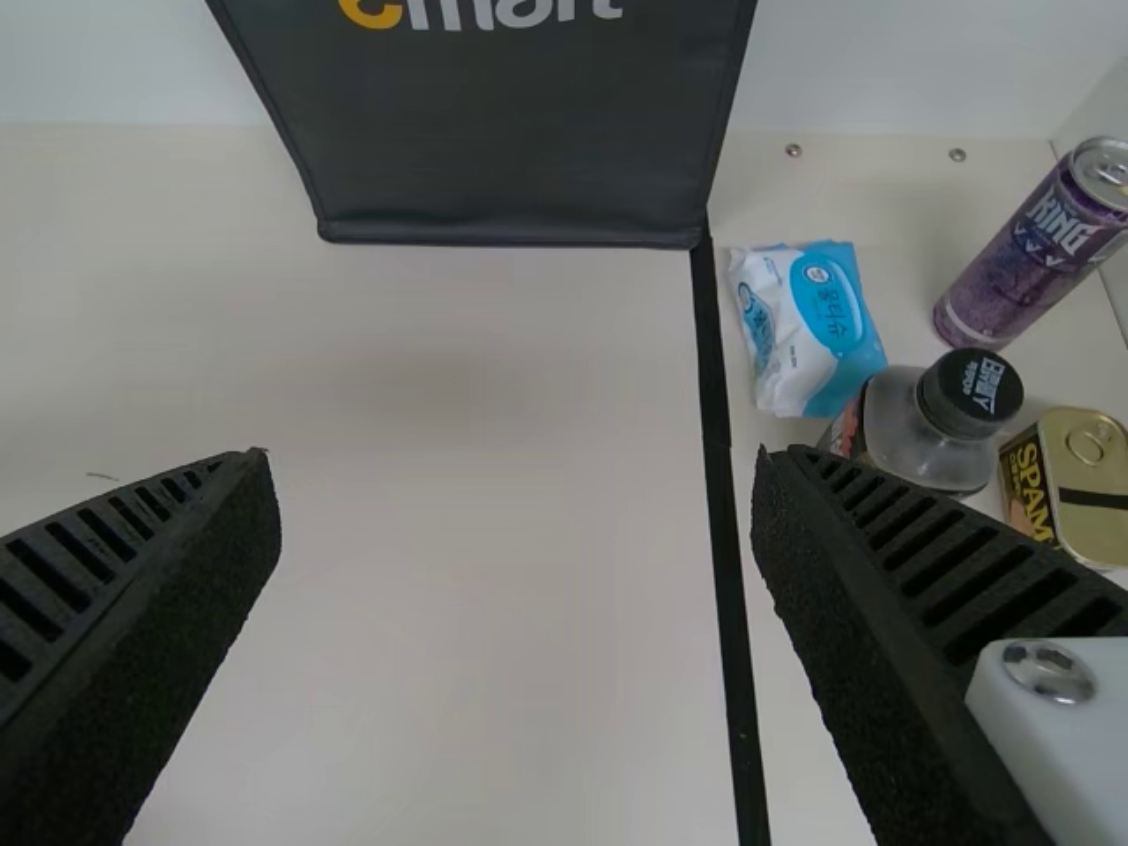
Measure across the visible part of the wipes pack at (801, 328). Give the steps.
Actual span ≈ 8.1 cm
Endpoints: (748, 340), (868, 314)
Span in the image = √((868 - 748)² + (340 - 314)²) = 123 px
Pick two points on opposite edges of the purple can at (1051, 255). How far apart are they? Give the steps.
Actual span ≈ 5.5 cm
Endpoints: (1011, 219), (1081, 281)
Span in the image = √((1081 - 1011)² + (281 - 219)²) = 94 px
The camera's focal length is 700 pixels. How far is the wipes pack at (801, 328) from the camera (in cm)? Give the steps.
Distance = focal length × actual span / span in the image = 700 × 8.1 / 123 = 46.1 cm
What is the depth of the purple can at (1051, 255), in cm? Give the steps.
Distance = focal length × actual span / span in the image = 700 × 5.5 / 94 = 41.0 cm
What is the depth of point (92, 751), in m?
0.065
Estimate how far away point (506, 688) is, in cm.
40.3
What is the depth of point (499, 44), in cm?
39.2
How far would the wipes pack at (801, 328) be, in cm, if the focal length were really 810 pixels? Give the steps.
Distance = focal length × actual span / span in the image = 810 × 8.1 / 123 = 53.3 cm
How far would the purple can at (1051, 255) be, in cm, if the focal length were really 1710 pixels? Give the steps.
Distance = focal length × actual span / span in the image = 1710 × 5.5 / 94 = 100.1 cm
